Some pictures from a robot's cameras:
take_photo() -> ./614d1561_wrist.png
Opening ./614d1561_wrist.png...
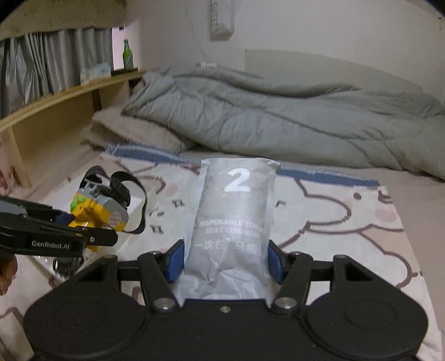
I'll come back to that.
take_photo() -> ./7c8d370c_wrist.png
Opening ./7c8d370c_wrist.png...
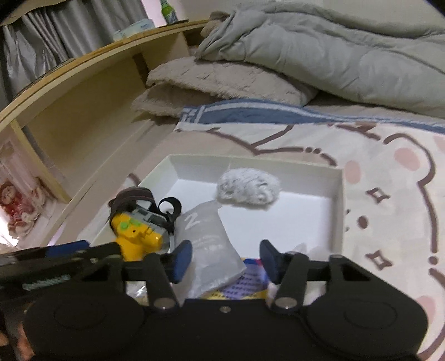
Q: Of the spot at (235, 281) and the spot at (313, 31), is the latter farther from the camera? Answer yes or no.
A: Yes.
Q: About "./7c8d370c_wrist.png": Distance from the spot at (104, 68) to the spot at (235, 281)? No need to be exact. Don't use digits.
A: Eighty-seven centimetres.
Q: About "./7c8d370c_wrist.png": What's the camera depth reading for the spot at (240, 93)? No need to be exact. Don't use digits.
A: Forty-two centimetres.
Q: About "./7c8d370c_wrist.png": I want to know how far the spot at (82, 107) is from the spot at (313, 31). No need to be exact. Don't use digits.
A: Eighty centimetres.
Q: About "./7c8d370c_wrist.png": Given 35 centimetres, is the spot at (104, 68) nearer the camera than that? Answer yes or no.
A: No.
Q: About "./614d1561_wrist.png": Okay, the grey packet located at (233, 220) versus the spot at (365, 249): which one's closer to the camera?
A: The grey packet located at (233, 220).
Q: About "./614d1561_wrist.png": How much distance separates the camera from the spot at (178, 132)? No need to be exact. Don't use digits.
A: Seventy-four centimetres.
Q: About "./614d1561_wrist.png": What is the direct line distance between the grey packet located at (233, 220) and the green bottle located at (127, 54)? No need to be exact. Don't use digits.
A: One hundred forty-two centimetres.
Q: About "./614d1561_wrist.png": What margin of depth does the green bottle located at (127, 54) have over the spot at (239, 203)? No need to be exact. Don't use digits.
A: Eighty-seven centimetres.
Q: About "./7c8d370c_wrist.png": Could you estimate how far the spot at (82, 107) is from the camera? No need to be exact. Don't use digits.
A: Fifty-seven centimetres.
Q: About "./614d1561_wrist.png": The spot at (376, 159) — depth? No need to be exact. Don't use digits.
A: Sixty centimetres.
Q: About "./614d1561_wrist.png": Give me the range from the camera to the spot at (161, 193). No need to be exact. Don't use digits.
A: Fifty-two centimetres.
